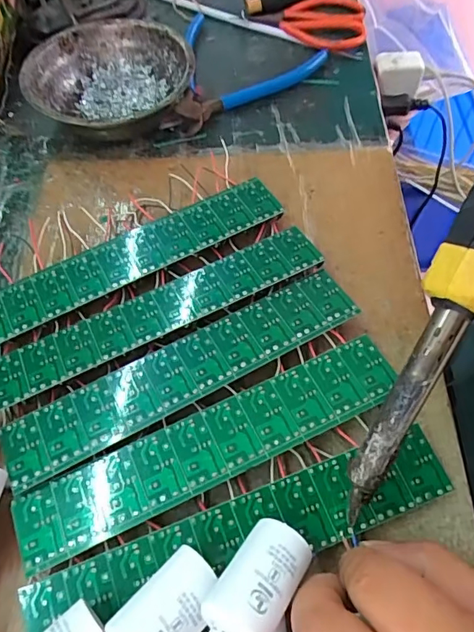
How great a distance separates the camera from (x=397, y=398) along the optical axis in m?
0.201

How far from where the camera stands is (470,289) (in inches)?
7.44

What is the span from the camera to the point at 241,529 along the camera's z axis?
22.1 centimetres

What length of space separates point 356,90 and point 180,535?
36.0cm

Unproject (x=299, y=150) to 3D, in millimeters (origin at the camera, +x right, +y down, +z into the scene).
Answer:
(47, -125, 367)

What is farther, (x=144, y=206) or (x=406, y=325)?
(x=144, y=206)

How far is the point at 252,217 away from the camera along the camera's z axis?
1.026 feet

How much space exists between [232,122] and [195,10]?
154 mm

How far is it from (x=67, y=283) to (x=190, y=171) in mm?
119

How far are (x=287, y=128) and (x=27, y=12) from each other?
28.3cm

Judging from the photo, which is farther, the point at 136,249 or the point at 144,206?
the point at 144,206

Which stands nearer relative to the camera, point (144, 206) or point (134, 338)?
point (134, 338)

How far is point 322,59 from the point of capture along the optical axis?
1.350 ft

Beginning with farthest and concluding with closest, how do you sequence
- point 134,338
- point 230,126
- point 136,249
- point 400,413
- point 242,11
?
point 242,11 → point 230,126 → point 136,249 → point 134,338 → point 400,413

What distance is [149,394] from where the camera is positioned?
252 mm

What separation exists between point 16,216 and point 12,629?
0.259m

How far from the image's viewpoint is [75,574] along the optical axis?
213 millimetres

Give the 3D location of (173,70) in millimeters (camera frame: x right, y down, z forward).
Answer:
(-51, -197, 390)

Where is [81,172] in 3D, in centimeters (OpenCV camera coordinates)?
(-11.7, -10.8, 36.0)

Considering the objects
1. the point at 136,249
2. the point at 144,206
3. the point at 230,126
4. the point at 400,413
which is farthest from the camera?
the point at 230,126

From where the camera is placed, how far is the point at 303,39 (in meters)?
0.430

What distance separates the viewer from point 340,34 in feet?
1.407

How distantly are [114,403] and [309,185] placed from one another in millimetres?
205
